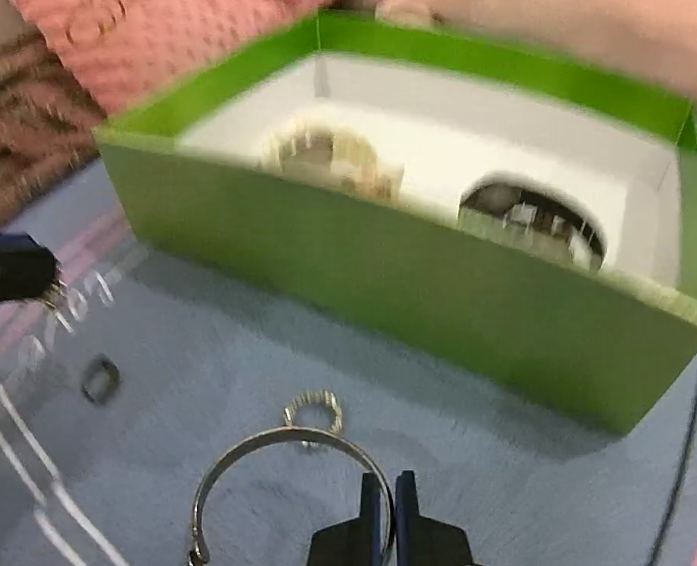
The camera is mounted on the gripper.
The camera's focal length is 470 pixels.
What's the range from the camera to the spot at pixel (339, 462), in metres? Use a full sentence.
From the viewpoint of this photo, the spot at pixel (339, 462) is 0.163 metres away.

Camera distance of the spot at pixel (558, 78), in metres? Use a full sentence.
The estimated depth of the spot at pixel (558, 78) from the camera is 0.267 metres.

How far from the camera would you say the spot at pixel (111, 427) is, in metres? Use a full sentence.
Along the camera's viewing axis, the spot at pixel (111, 427) is 0.179 metres out.

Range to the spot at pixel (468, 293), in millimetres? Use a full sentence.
Relative to the camera, the spot at pixel (468, 293) sits at a depth of 156 millimetres.

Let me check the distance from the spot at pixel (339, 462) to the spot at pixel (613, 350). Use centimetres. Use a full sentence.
A string stretched from the spot at pixel (339, 462) to the spot at pixel (613, 350) would measure 10.4 centimetres.

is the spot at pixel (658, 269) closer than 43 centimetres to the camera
Yep

